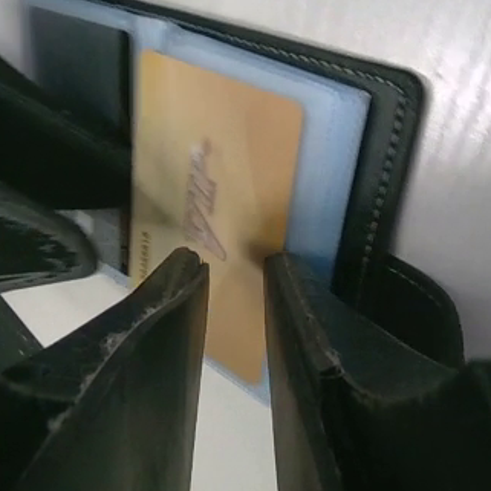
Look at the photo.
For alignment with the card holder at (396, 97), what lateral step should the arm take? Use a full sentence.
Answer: The left/right displacement of the card holder at (396, 97) relative to the tool tip is 34 millimetres to the right.
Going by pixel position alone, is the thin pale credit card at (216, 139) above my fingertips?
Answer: Yes.
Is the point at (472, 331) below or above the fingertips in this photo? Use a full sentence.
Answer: The point at (472, 331) appears below the fingertips in the photo.
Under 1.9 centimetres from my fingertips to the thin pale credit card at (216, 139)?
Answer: No.
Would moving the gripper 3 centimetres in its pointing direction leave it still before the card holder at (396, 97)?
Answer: No.
